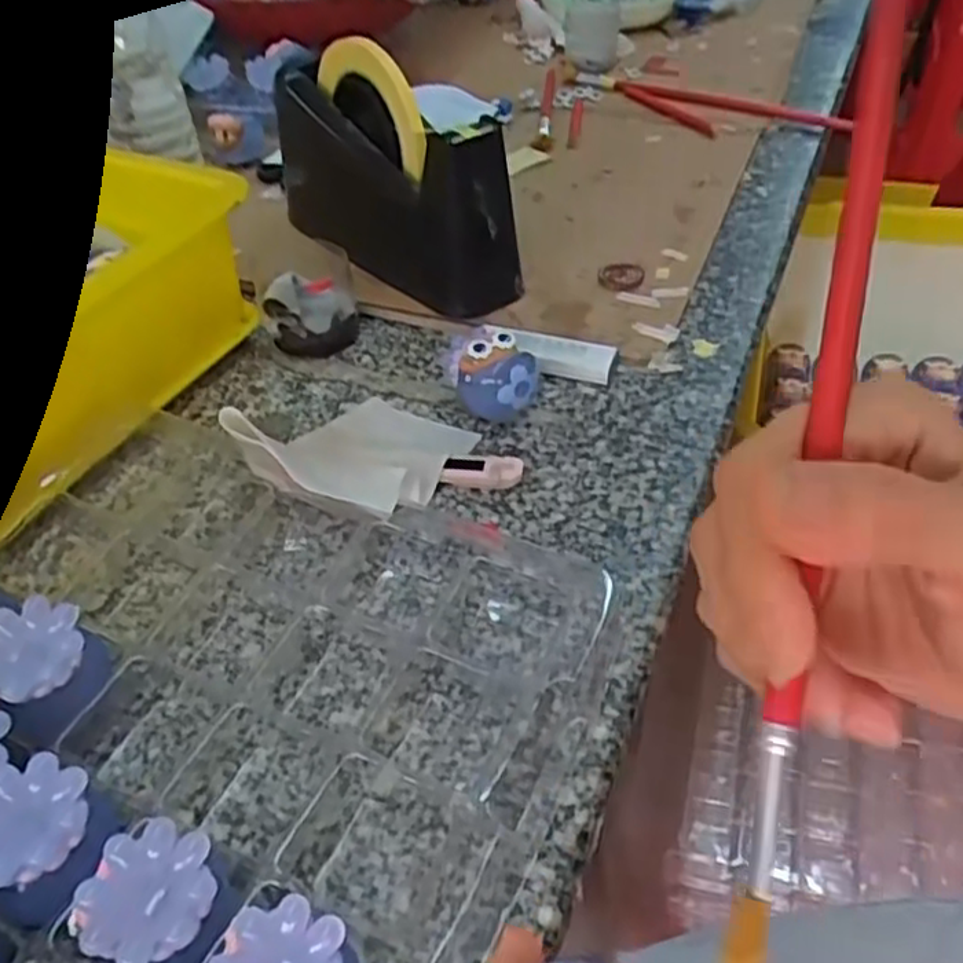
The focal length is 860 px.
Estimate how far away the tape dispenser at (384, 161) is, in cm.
53.7
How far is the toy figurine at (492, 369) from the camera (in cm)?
45.1
